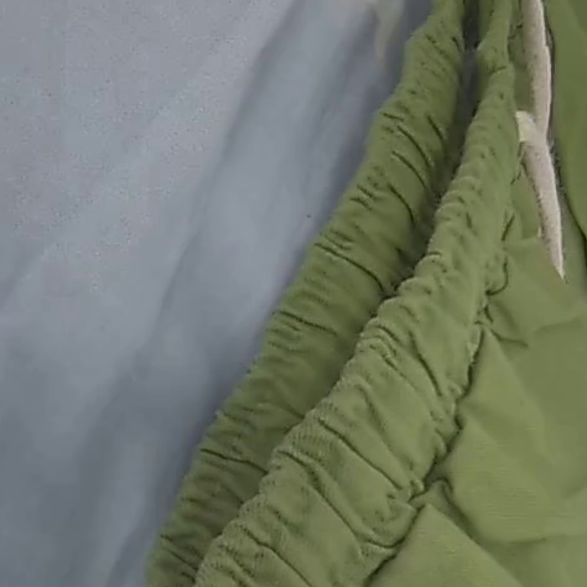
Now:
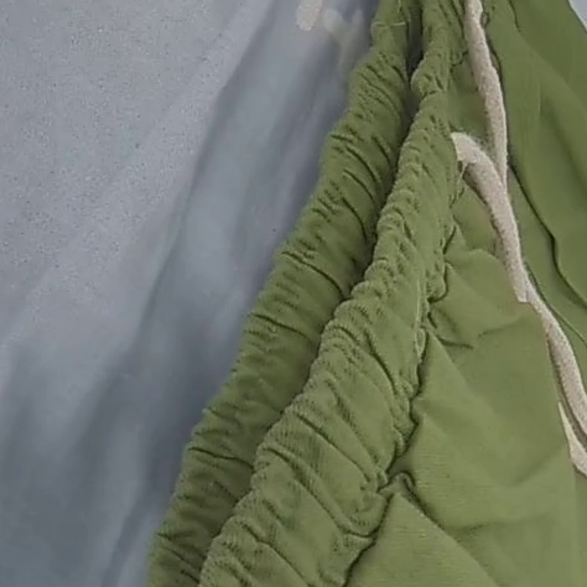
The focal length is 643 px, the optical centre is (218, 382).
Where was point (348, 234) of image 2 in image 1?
[394, 224]
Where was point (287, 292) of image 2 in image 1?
[317, 288]
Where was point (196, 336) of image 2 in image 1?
[217, 335]
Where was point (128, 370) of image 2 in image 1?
[135, 370]
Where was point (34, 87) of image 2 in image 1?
[41, 30]
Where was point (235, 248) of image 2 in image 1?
[262, 233]
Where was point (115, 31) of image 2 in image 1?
out of view
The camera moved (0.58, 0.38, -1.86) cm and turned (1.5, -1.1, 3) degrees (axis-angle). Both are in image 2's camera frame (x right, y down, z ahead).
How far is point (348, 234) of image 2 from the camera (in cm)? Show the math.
Same point in image 1: (394, 224)
Lens distortion: small
With the camera's turn undone = (394, 224) rotated by (-1.5, 1.1, -3) degrees = (398, 232)
Disparity in x = 398 - 348 = 50 px
Pixels from centre = 398 - 218 = 180 px
Depth = (focal length * move right - pixels from centre * move ahead) / disparity = (643 * 0.58 - 180 * (-1.86)) / 50 = (372.94 - (-334.8)) / 50 = 707.74 / 50 = 14.2 cm
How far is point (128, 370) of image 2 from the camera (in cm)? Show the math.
Same point in image 1: (135, 370)
Lens distortion: small
With the camera's turn undone = (135, 370) rotated by (-1.5, 1.1, -3) degrees = (147, 391)
Disparity in y = 391 - 370 = 21 px
Pixels from centre = 391 - 382 = 9 px
Depth = (focal length * move down - pixels from centre * move ahead) / disparity = (643 * 0.38 - 9 * (-1.86)) / 21 = (244.34 - (-16.74)) / 21 = 261.08 / 21 = 12.4 cm
